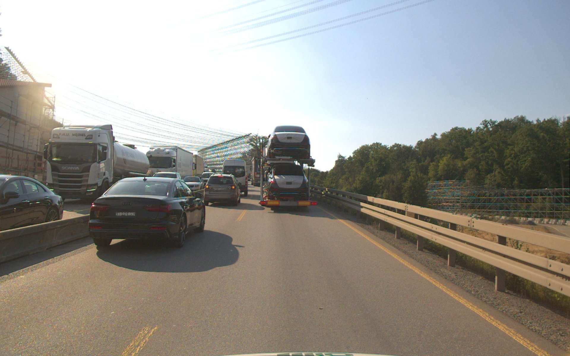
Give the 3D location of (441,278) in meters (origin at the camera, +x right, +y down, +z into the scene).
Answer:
(2.33, 1.51, 7.32)

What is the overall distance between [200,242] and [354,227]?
18.3ft

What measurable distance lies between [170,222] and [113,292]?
3254 mm

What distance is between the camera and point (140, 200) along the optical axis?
9121 mm

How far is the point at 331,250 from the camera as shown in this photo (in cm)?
1033

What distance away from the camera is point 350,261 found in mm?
8829

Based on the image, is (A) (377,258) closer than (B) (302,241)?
Yes

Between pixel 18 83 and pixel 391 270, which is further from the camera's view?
pixel 18 83

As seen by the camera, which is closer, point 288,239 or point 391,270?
point 391,270

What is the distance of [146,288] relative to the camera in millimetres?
6519

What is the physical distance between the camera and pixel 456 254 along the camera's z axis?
9.32 m

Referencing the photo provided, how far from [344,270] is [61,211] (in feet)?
26.5

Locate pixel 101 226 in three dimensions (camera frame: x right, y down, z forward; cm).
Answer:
(-361, 93, 917)

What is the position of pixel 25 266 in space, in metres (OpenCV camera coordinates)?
(-4.31, 1.43, 7.82)

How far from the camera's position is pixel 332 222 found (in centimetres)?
1648

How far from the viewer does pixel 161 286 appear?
662 centimetres

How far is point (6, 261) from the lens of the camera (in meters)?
8.08

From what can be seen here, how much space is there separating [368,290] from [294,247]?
414cm

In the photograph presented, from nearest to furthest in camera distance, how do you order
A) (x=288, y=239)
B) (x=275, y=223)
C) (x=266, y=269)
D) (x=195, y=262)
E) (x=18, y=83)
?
(x=266, y=269) → (x=195, y=262) → (x=288, y=239) → (x=275, y=223) → (x=18, y=83)

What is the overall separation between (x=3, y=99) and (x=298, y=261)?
34.3 metres

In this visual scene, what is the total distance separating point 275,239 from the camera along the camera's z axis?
474 inches

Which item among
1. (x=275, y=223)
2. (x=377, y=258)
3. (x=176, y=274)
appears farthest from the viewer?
(x=275, y=223)

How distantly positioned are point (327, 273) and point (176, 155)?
39.6 meters
